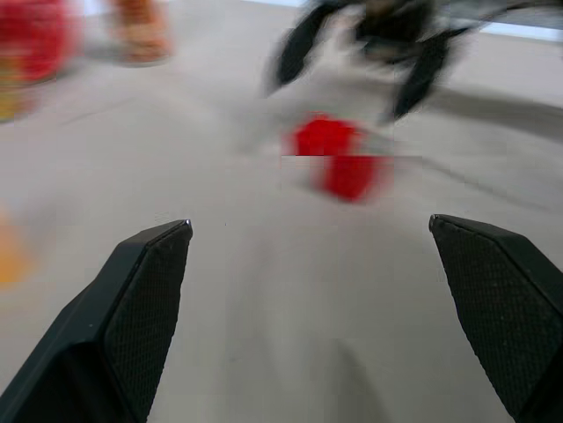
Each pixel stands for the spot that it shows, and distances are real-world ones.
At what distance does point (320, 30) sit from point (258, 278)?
18.1 centimetres

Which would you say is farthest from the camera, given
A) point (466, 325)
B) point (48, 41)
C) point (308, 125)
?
point (48, 41)

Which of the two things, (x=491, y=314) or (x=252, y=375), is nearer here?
(x=491, y=314)

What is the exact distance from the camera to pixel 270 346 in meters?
0.142

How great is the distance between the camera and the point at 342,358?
138 millimetres

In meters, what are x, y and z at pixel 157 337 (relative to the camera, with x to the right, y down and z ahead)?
(-0.027, 0.027, 0.074)

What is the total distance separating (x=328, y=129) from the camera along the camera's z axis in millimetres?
203

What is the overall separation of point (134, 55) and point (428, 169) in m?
0.346

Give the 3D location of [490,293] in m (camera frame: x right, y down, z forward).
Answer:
(0.045, 0.018, 0.074)

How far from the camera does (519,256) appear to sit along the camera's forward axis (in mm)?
69

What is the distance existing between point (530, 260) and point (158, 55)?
0.434 m

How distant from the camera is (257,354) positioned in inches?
5.47

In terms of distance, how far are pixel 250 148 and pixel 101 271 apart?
206mm

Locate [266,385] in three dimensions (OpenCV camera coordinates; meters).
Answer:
(-0.006, 0.065, 0.129)

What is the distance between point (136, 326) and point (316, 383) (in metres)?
0.088

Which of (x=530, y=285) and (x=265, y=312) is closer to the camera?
(x=530, y=285)

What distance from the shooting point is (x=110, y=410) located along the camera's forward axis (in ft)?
0.199

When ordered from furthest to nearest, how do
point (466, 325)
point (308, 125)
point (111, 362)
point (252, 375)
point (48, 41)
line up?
1. point (48, 41)
2. point (308, 125)
3. point (252, 375)
4. point (466, 325)
5. point (111, 362)

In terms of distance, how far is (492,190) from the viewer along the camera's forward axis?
21.9 cm

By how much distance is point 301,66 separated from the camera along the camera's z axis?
24.1 cm

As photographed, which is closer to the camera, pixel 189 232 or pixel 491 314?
pixel 491 314

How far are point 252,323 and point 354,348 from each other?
0.144ft

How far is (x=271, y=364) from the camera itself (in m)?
0.136
